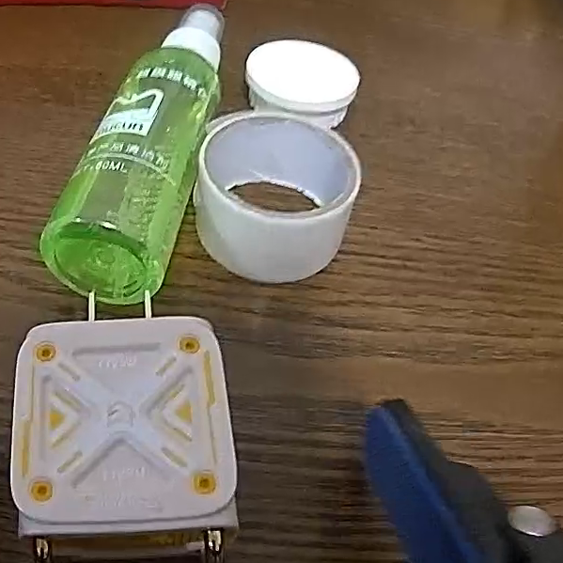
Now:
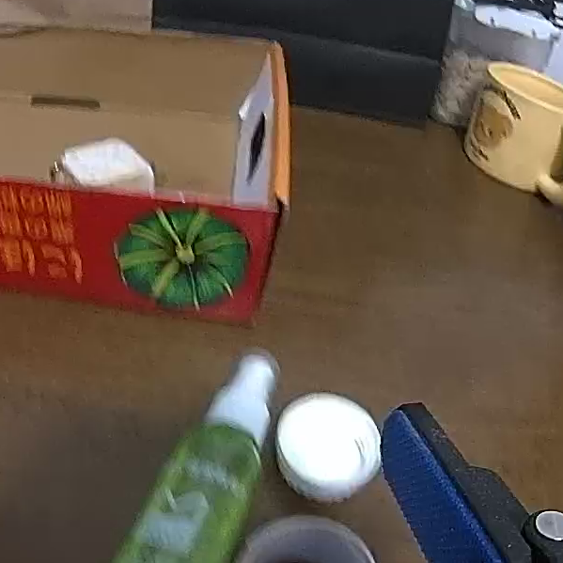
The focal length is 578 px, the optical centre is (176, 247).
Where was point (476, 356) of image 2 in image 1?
[457, 49]
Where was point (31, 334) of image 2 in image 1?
[1, 30]
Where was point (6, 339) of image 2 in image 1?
out of view
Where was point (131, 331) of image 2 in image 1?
[100, 19]
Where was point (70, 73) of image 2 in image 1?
out of view
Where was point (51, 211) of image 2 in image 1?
out of view
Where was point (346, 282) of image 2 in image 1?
out of view
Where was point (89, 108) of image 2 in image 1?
out of view
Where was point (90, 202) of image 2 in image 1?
out of view
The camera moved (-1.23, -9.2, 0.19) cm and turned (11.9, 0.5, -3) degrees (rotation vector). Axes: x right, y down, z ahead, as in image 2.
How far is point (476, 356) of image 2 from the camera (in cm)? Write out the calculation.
Same point in image 1: (457, 49)
Lens distortion: too large to triangulate
Depth ~ 26.1 cm
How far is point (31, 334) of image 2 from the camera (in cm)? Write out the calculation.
Same point in image 1: (1, 30)
Lens distortion: too large to triangulate
Depth ~ 25.9 cm
